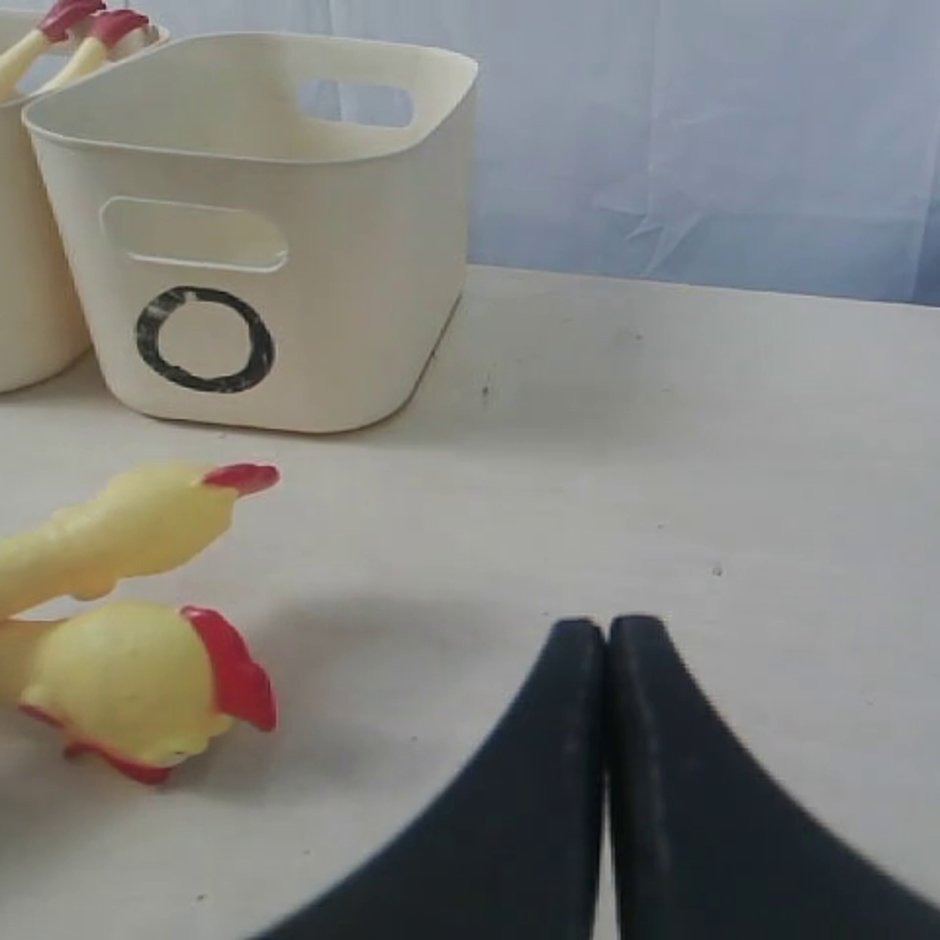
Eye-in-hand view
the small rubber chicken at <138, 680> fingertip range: 23 centimetres
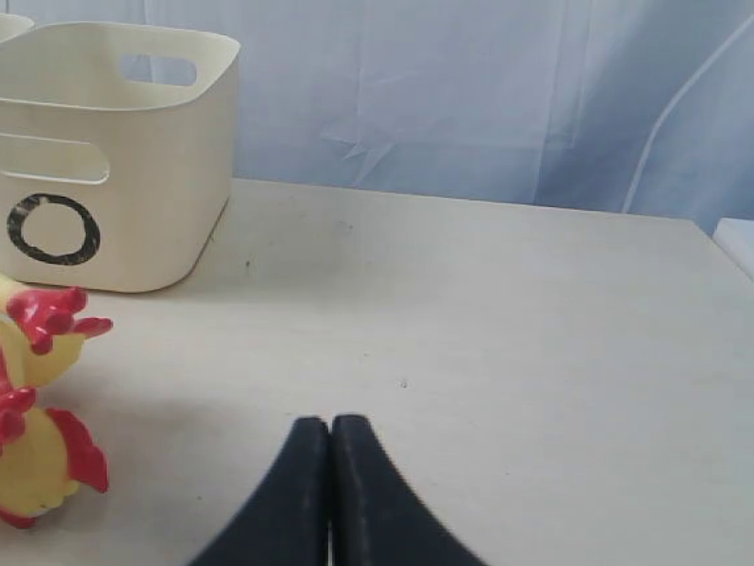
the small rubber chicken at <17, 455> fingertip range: 23 centimetres
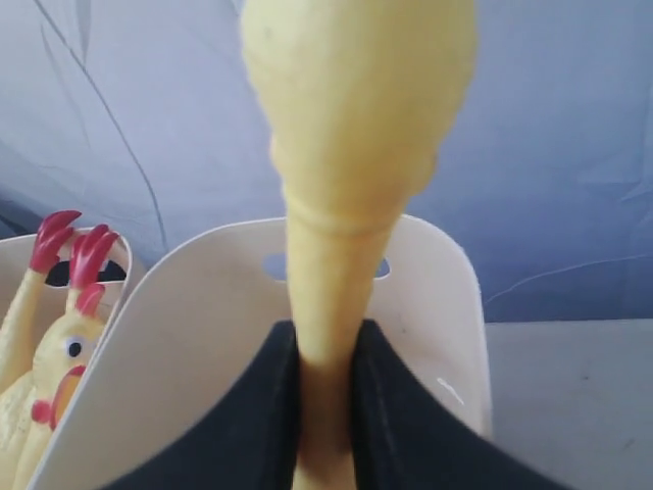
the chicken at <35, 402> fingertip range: 21 centimetres
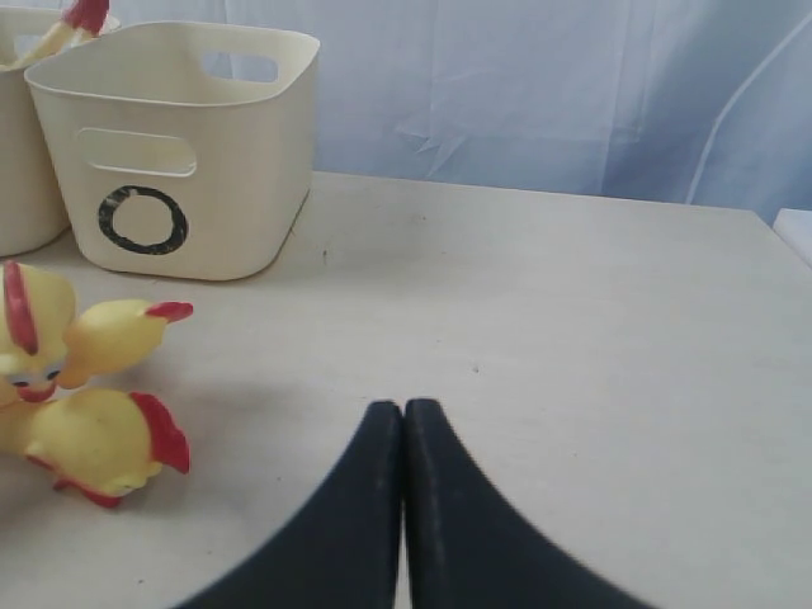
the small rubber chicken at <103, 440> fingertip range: 23 centimetres
